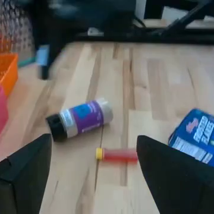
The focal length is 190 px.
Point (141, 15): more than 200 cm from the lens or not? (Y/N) N
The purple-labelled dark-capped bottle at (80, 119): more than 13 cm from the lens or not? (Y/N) Y
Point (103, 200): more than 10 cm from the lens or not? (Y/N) Y
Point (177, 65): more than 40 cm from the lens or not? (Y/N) Y
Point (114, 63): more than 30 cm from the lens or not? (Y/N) Y
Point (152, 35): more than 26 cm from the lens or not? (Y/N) Y
